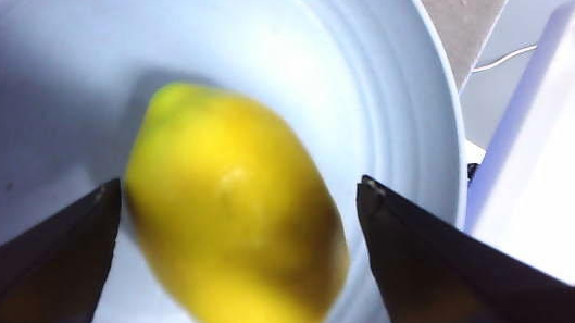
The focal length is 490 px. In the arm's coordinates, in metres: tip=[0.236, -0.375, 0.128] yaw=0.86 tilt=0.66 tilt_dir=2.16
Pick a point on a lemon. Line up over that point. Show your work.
Lemon: at (233, 230)
Going straight down, the gripper lands at: (240, 194)
Gap right in the image ≈ -0.004 m
Gap up in the image ≈ -0.010 m
Image right, in the arm's axes = (cos(yaw), sin(yaw)) = (cos(0.86), sin(0.86)) = (0.652, 0.758)
Image up, in the arm's axes = (-sin(yaw), cos(yaw)) = (-0.758, 0.652)
Move = gap right × image right + gap up × image up = -0.004 × (0.652, 0.758) + (-0.010) × (-0.758, 0.652) = (0.005, -0.010) m
New position = tip + move = (0.236, -0.375) + (0.005, -0.010) = (0.241, -0.385) m
Length of the move = √(0.005² + (-0.010)²) = 0.011 m
Lined up before moving (within 0.02 m)? 0.011 < 0.02, so yes
